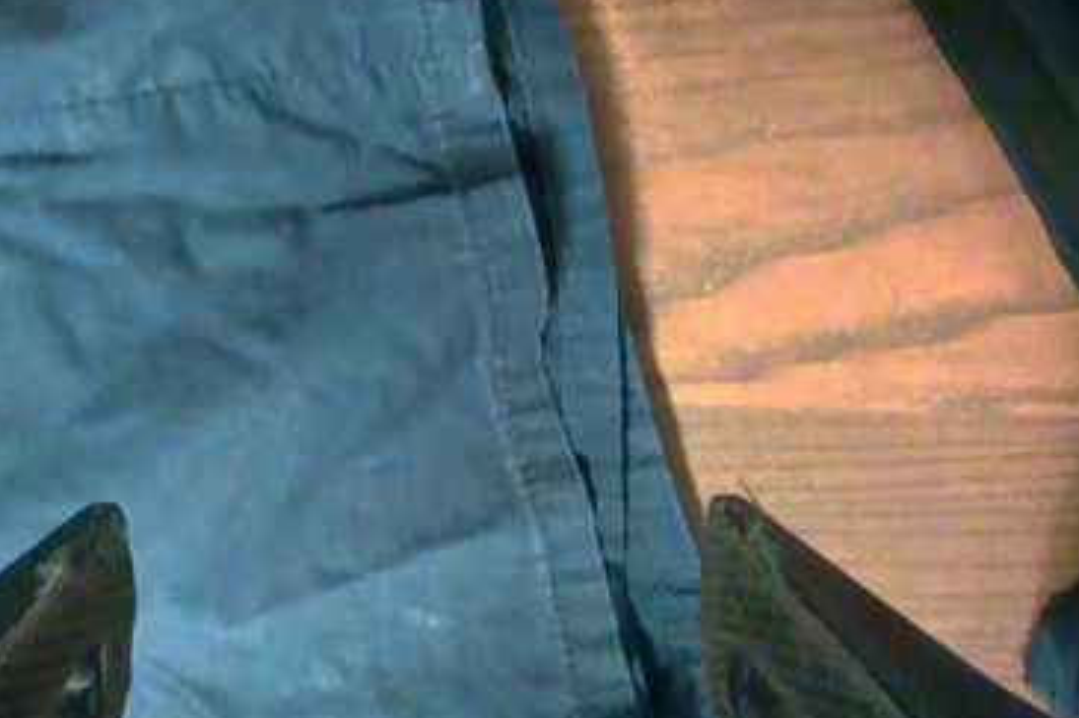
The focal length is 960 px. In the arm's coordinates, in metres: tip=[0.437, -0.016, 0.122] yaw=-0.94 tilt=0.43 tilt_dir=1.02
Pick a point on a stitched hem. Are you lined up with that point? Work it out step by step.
Stitched hem: at (504, 291)
Spot straight below the gripper: (506, 356)
Gap right in the picture ≈ 0.000 m
Gap up in the picture ≈ 0.016 m
Picture right, in the arm's axes = (cos(yaw), sin(yaw)) = (cos(-0.94), sin(-0.94)) = (0.590, -0.808)
Picture up, in the arm's axes = (-sin(yaw), cos(yaw)) = (0.808, 0.590)
Move = gap right * picture right + gap up * picture up = 0.000 * (0.590, -0.808) + 0.016 * (0.808, 0.590) = (0.013, 0.009) m
New position = tip + move = (0.437, -0.016) + (0.013, 0.009) = (0.450, -0.007) m
Distance to move = sqrt(0.013^2 + 0.009^2) = 0.016 m
Lined up (within 0.02 m)? 0.016 < 0.02, so yes
